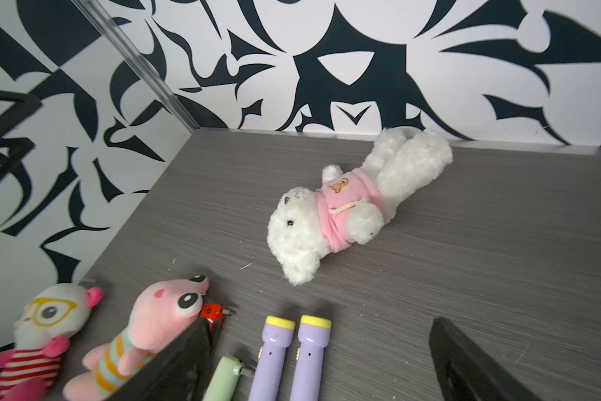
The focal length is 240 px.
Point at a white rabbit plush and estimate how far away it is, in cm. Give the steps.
Pixel: (325, 219)
Edges: (272, 253), (445, 139)
Size in pixels = √((445 − 272)² + (253 − 139)²) = 207 px
True size ≈ 29.8 cm
Distance from the camera = focal length × true size ÷ size in pixels = 240 × 29.8 ÷ 207 = 34.6 cm
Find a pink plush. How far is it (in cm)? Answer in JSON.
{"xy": [168, 306], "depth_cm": 37.4}
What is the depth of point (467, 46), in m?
0.376
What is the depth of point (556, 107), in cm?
39.6
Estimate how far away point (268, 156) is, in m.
0.629
